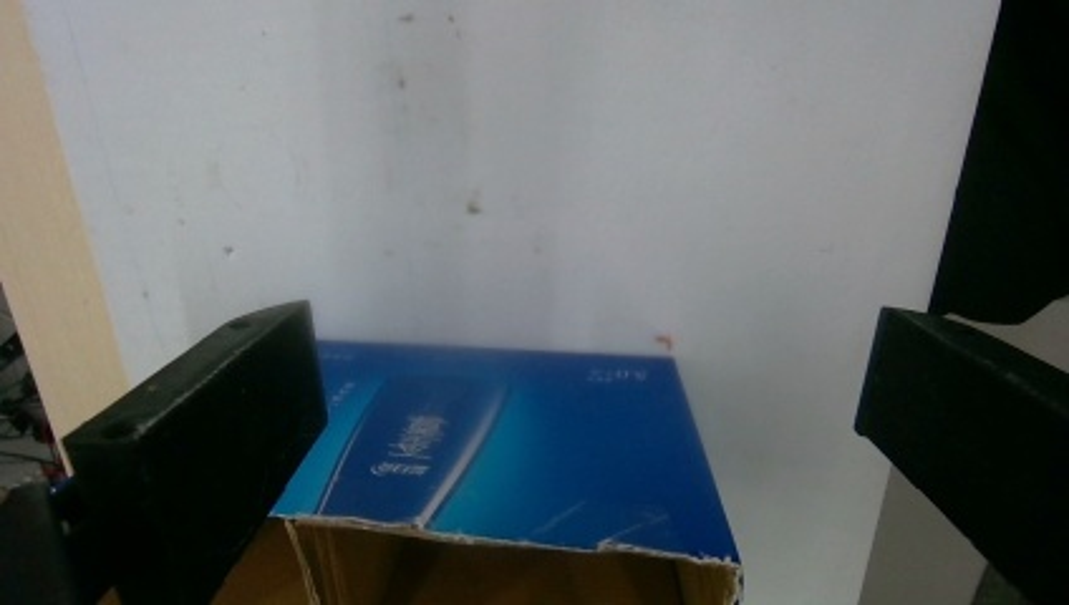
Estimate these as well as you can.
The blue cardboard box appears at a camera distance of 21 cm.
